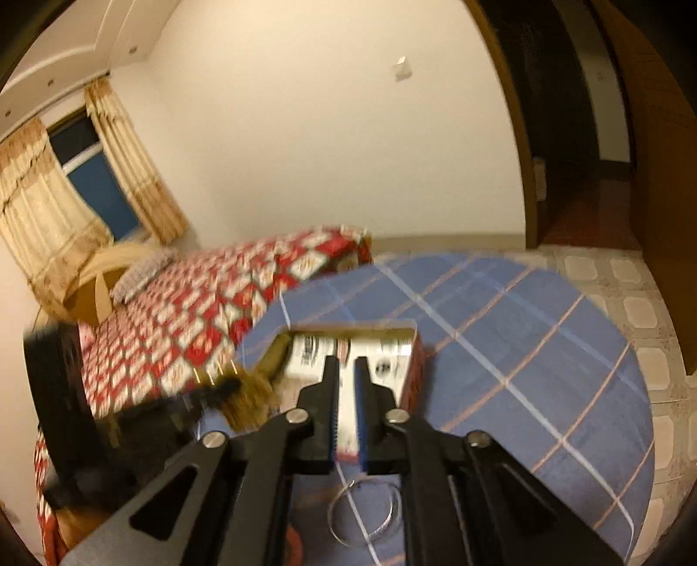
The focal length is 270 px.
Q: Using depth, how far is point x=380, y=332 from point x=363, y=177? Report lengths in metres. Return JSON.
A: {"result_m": 1.35}
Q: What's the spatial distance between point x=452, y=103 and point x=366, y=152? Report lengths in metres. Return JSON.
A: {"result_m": 0.55}
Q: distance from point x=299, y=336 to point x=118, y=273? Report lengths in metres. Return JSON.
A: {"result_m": 2.07}
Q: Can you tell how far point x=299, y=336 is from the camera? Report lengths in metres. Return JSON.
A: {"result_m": 0.38}
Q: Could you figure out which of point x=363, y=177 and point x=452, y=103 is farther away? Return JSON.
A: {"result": "point x=363, y=177"}
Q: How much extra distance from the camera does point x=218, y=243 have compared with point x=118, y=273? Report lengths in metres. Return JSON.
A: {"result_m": 0.82}
